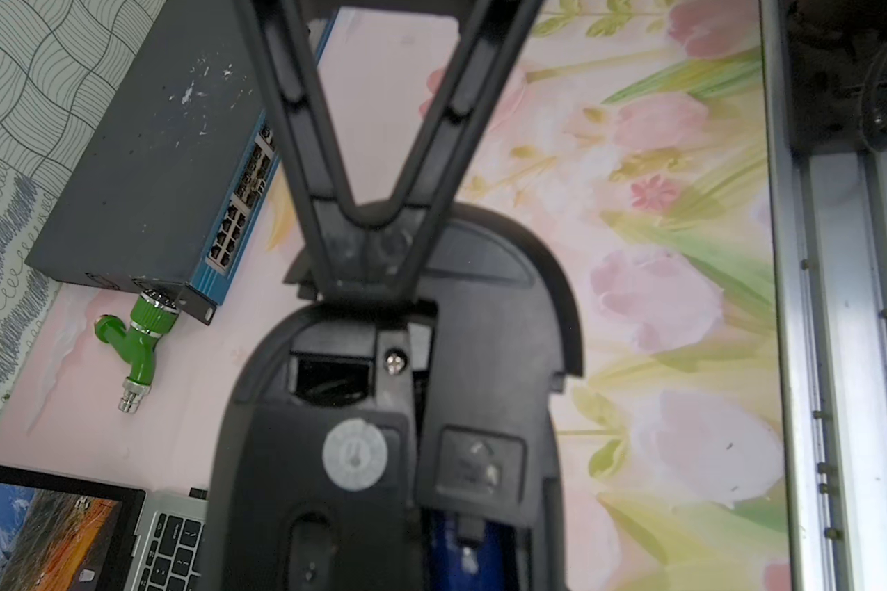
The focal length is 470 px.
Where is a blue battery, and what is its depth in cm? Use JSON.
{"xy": [468, 586], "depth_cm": 6.8}
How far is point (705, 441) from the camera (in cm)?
25.8
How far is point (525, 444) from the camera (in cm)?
7.1
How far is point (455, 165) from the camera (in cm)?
6.7
